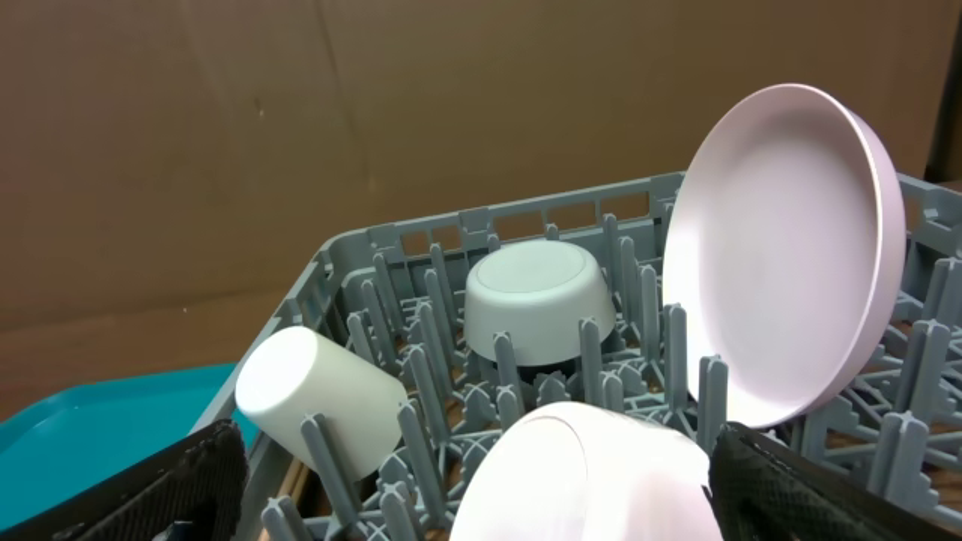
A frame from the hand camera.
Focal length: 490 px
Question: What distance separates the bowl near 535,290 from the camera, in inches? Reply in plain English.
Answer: The bowl near 535,290 lies at roughly 12.6 in from the camera.

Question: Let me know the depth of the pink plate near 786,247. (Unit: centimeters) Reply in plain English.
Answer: Relative to the camera, the pink plate near 786,247 sits at a depth of 26.9 cm.

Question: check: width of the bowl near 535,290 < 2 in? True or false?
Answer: false

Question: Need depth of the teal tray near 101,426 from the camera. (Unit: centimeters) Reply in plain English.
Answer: From the lens, the teal tray near 101,426 is about 43.8 cm away.

